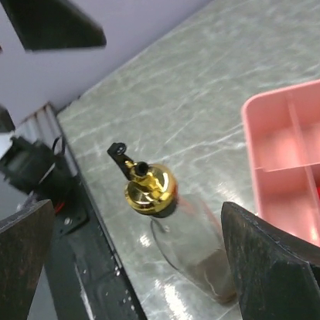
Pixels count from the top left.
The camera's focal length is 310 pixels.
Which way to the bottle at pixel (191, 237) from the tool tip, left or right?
right
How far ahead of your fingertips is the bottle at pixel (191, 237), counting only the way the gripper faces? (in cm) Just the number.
3.1
